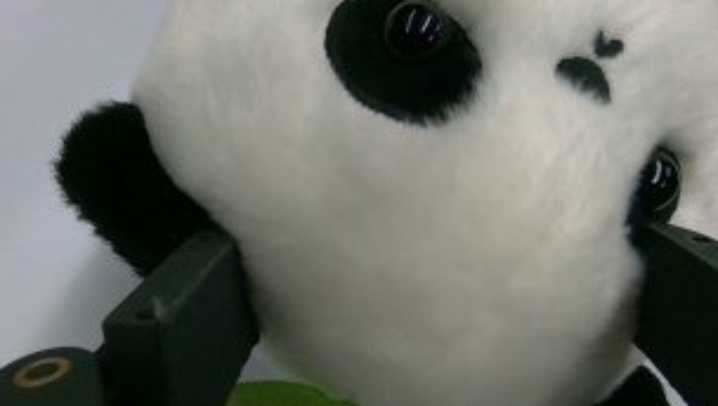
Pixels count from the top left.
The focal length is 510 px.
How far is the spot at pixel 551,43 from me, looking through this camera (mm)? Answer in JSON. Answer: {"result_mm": 87}
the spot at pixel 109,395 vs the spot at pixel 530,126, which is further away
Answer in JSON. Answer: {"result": "spot at pixel 530,126"}
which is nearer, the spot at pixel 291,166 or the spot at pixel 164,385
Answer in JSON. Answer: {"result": "spot at pixel 164,385"}
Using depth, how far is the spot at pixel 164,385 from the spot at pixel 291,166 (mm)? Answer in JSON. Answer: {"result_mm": 39}
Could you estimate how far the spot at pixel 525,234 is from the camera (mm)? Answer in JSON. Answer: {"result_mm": 88}
